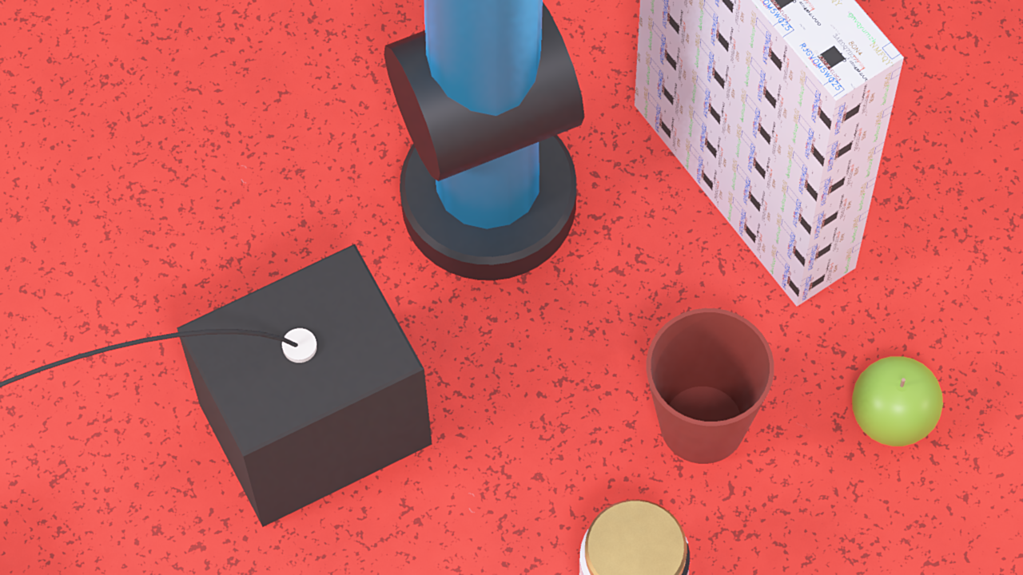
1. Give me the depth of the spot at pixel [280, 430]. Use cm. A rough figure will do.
185 cm.
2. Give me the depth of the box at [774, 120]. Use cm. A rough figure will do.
186 cm.
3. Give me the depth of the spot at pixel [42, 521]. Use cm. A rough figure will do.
197 cm.
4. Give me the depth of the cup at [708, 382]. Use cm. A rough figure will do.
200 cm.
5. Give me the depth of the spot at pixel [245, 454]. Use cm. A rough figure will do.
184 cm.
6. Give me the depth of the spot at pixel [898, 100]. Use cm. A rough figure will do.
210 cm.
